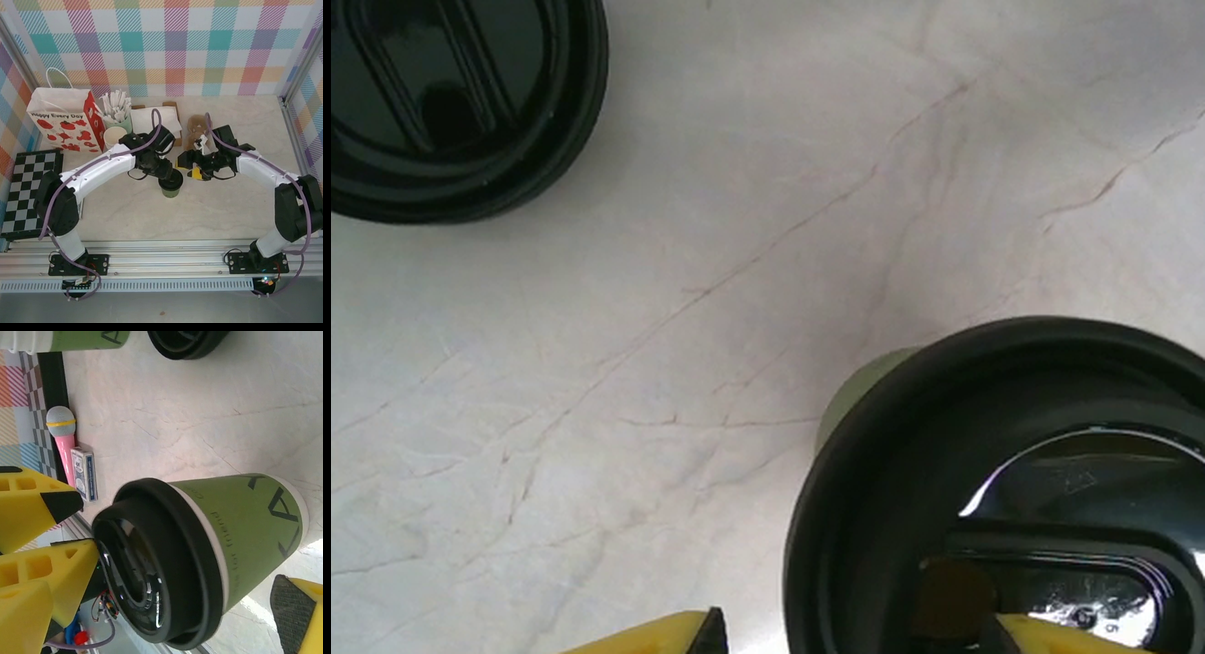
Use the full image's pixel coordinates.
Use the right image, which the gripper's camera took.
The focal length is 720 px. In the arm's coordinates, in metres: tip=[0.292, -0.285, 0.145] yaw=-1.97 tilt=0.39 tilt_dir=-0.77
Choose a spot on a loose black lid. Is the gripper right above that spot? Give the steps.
Loose black lid: at (423, 72)
Where the gripper would land: (836, 593)
Error right in the image: about -0.090 m
Error up in the image: about 0.103 m
Image right, in the arm's axes = (cos(yaw), sin(yaw)) = (cos(-1.97), sin(-1.97)) = (-0.389, -0.921)
Image up, in the arm's axes = (-sin(yaw), cos(yaw)) = (0.921, -0.389)
Move = error right * image right + error up * image up = -0.090 * (-0.389, -0.921) + 0.103 * (0.921, -0.389) = (0.130, 0.043) m
Goal = tip + move = (0.292, -0.285) + (0.130, 0.043) = (0.422, -0.242) m
Distance to move = sqrt(0.130^2 + 0.043^2) = 0.137 m
Lined up (within 0.02 m)? 0.137 >= 0.02, so no
